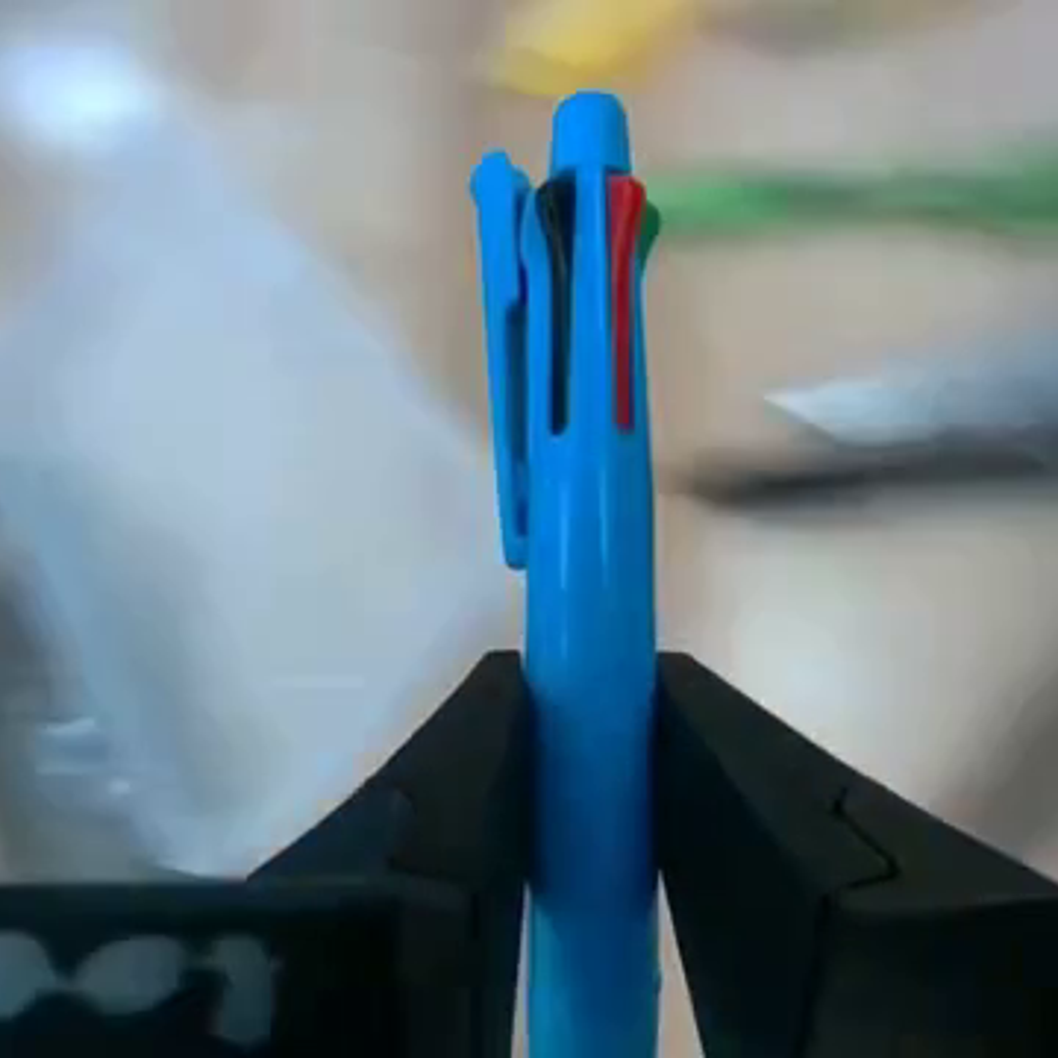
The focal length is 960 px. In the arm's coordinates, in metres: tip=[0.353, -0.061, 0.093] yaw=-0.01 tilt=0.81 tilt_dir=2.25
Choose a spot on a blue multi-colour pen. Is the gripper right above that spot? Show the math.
Blue multi-colour pen: pixel (583, 530)
Going straight down, the gripper lands at: (840, 732)
Offset right in the image ≈ 0.010 m (as if seen from straight overhead; perspective puts the point's pixel left of the landing spot)
Offset up in the image ≈ 0.015 m
Image right, in the arm's axes = (cos(yaw), sin(yaw)) = (cos(-0.01), sin(-0.01)) = (1.000, -0.010)
Image up, in the arm's axes = (-sin(yaw), cos(yaw)) = (0.010, 1.000)
Move = offset right × image right + offset up × image up = 0.010 × (1.000, -0.010) + 0.015 × (0.010, 1.000) = (0.010, 0.015) m
New position = tip + move = (0.353, -0.061) + (0.010, 0.015) = (0.363, -0.046) m
Distance to move = √(0.010² + 0.015²) = 0.018 m
Lined up (within 0.02 m)? 0.018 < 0.02, so yes
